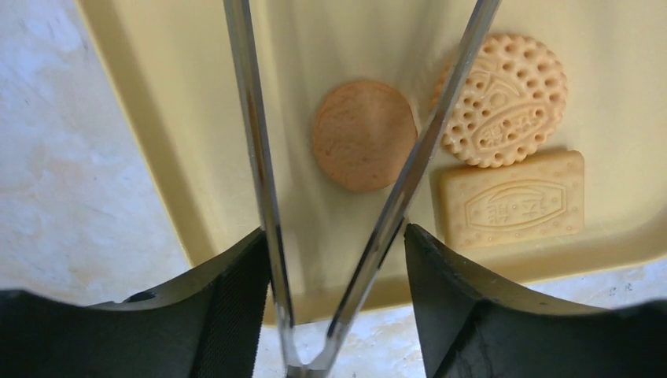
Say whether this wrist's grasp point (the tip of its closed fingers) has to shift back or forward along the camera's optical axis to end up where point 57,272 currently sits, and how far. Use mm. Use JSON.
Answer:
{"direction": "forward", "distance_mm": 25}

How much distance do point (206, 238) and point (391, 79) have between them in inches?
4.27

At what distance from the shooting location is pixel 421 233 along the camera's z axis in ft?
0.43

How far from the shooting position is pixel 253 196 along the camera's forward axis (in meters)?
0.15

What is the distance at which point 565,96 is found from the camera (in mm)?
122

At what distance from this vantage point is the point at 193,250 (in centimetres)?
15.6

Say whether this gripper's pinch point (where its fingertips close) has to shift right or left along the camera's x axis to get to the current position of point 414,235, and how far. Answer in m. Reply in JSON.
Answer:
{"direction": "right", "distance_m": 0.030}

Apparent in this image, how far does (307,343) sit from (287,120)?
118 mm

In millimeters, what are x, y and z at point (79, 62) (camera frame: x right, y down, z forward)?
(-108, -52, 139)

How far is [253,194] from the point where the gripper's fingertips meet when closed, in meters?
0.04

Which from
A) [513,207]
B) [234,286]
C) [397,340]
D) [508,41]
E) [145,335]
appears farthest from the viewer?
[397,340]

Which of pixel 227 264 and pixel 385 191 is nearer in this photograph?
pixel 227 264

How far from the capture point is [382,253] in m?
0.16

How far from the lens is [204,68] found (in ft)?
0.44

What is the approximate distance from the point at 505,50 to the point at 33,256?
0.24 metres

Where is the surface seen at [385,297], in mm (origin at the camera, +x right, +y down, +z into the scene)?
(21, 50, 158)

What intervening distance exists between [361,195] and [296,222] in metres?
0.03

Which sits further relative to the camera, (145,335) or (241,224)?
(241,224)

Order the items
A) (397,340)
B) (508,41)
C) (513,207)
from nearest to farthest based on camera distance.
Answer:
(508,41) → (513,207) → (397,340)

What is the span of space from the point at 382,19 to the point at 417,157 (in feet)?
0.18

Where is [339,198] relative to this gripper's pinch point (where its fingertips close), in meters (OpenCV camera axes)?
(0.000, -0.015, 0.000)

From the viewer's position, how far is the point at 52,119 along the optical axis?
14.8 cm

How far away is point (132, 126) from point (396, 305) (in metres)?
0.14

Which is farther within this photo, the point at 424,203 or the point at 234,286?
the point at 424,203

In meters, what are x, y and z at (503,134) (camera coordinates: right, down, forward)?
(0.061, -0.020, 0.126)

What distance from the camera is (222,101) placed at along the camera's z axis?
139mm

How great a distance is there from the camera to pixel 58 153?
0.501 feet
